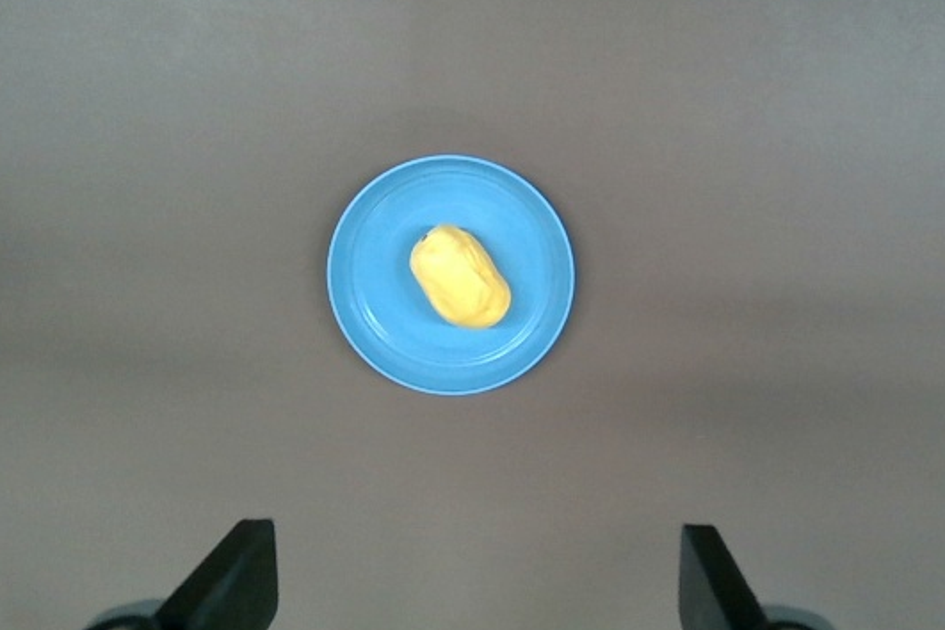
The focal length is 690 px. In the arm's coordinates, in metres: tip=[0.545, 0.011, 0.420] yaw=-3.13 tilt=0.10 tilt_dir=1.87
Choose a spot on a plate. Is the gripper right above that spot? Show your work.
Plate: pixel (388, 321)
Spot straight below the gripper: (496, 256)
Error right in the picture ≈ -0.092 m
Error up in the picture ≈ -0.053 m
Picture right, in the arm's axes = (cos(yaw), sin(yaw)) = (cos(-3.13), sin(-3.13)) = (-1.000, -0.012)
Picture up, in the arm's axes = (-sin(yaw), cos(yaw)) = (0.012, -1.000)
Move = error right × picture right + error up × picture up = -0.092 × (-1.000, -0.012) + (-0.053) × (0.012, -1.000) = (0.091, 0.054) m
New position = tip + move = (0.545, 0.011) + (0.091, 0.054) = (0.636, 0.065) m
Distance to move = √(0.091² + 0.054²) = 0.106 m
Lined up (within 0.02 m)? 0.106 ≥ 0.02, so no
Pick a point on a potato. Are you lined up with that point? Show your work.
Potato: pixel (460, 278)
Spot straight below the gripper: (496, 256)
Error right in the picture ≈ -0.028 m
Error up in the picture ≈ -0.009 m
Picture right, in the arm's axes = (cos(yaw), sin(yaw)) = (cos(-3.13), sin(-3.13)) = (-1.000, -0.012)
Picture up, in the arm's axes = (-sin(yaw), cos(yaw)) = (0.012, -1.000)
Move = error right × picture right + error up × picture up = -0.028 × (-1.000, -0.012) + (-0.009) × (0.012, -1.000) = (0.028, 0.009) m
New position = tip + move = (0.545, 0.011) + (0.028, 0.009) = (0.573, 0.020) m
Distance to move = √(0.028² + 0.009²) = 0.029 m
Lined up (within 0.02 m)? 0.029 ≥ 0.02, so no
